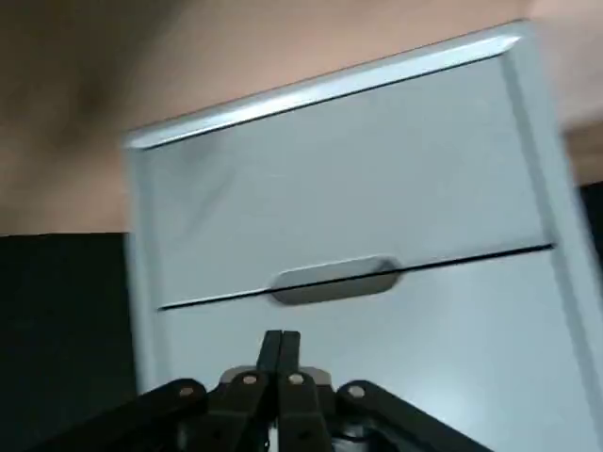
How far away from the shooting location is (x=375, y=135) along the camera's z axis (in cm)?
29.3

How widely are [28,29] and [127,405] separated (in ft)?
0.727

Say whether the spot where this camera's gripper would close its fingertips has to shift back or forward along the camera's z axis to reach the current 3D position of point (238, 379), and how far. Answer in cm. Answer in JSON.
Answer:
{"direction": "back", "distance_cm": 4.8}

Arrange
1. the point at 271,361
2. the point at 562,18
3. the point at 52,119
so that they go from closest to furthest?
the point at 271,361 → the point at 562,18 → the point at 52,119

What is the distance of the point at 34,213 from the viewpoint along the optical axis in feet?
1.775

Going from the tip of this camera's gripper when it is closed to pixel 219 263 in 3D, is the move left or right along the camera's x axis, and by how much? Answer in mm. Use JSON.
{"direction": "left", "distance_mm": 65}

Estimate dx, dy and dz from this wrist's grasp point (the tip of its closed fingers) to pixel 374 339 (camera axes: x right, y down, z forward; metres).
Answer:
(0.063, 0.032, 0.123)

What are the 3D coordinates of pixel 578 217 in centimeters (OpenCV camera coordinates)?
(18.7, -0.9, 24.6)

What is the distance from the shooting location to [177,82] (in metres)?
0.276

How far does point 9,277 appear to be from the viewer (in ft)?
2.218

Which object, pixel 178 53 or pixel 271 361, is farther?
pixel 178 53

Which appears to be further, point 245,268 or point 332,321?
point 245,268

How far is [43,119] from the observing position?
0.973 ft

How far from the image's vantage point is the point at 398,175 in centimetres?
28.5

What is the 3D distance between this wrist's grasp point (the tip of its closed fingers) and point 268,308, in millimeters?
150

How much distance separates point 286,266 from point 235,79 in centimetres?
15.4

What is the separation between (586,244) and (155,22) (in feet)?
1.014

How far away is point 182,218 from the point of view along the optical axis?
1.096ft

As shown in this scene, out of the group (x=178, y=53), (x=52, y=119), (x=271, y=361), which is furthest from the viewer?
(x=52, y=119)

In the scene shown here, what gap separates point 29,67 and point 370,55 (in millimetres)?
236

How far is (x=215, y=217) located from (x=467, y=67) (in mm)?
239

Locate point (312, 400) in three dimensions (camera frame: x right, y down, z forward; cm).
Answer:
(0.2, 4.4, 9.5)

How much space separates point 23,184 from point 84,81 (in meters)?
0.245

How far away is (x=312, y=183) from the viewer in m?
0.304

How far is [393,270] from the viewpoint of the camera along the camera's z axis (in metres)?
0.284

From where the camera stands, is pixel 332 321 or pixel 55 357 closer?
pixel 332 321

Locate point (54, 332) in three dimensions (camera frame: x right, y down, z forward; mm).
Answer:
(-488, 199, 710)
